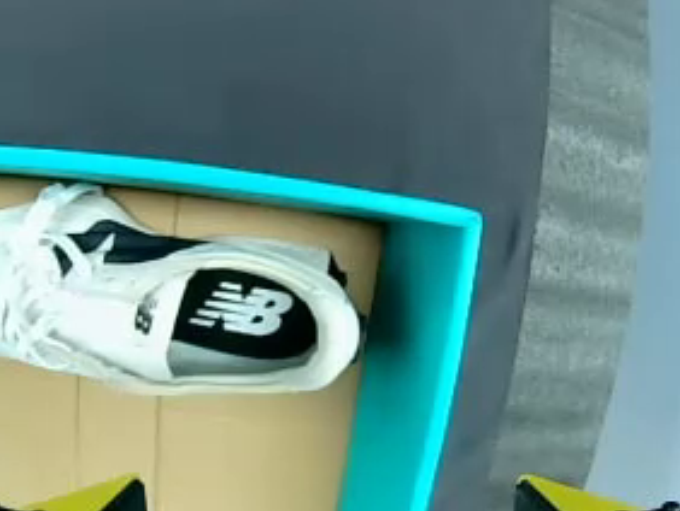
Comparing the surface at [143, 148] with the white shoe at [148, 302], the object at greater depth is the surface at [143, 148].
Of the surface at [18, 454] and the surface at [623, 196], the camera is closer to the surface at [18, 454].
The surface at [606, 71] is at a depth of 40 cm.
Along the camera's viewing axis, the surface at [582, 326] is 41 cm out.
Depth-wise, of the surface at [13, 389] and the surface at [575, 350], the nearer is the surface at [13, 389].
